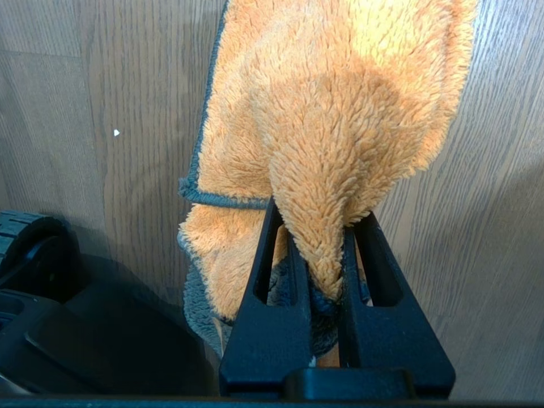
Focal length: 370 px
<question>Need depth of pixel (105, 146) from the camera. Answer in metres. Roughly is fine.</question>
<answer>0.46 metres</answer>
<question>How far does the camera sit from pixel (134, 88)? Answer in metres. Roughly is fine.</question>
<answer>0.41 metres</answer>
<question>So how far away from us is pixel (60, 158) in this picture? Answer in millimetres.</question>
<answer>468 millimetres</answer>
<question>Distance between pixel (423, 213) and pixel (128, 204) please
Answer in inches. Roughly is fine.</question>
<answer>15 inches</answer>
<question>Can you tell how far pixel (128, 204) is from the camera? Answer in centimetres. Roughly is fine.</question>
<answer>49 centimetres</answer>
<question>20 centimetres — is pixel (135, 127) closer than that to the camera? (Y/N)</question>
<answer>N</answer>
